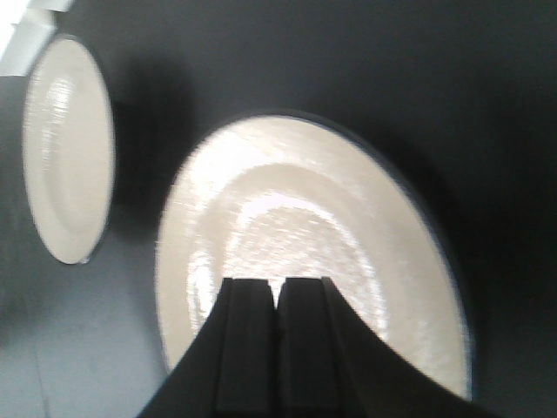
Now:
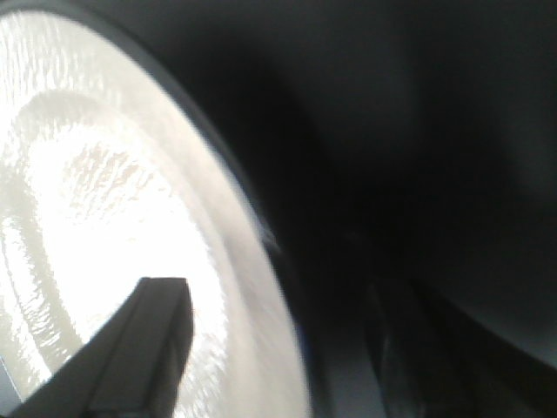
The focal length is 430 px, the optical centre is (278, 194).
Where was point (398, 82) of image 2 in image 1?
[501, 156]
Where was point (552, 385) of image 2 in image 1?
on the gripper
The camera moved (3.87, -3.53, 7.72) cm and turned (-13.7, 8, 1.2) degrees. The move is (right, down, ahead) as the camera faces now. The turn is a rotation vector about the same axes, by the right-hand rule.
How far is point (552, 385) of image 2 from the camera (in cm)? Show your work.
Match in image 1: it moves with the camera, so can't triangulate
Estimated depth: about 6.4 cm
